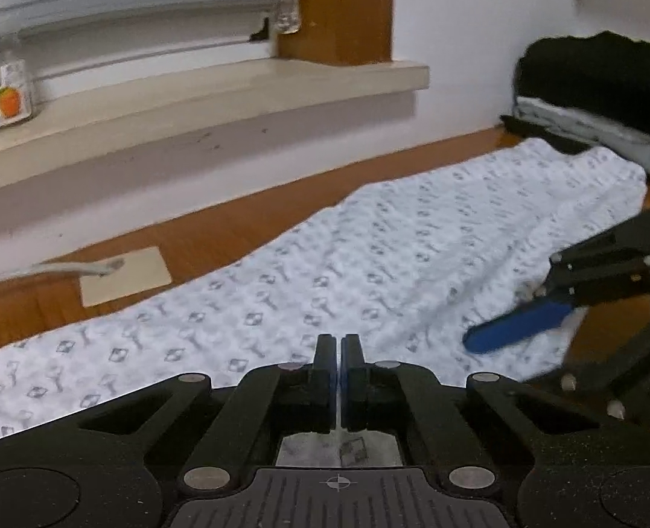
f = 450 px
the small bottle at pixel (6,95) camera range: 26 cm
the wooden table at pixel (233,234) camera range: 37 cm
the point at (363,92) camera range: 43 cm
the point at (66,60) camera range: 34 cm
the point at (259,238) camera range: 36 cm
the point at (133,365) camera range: 23 cm
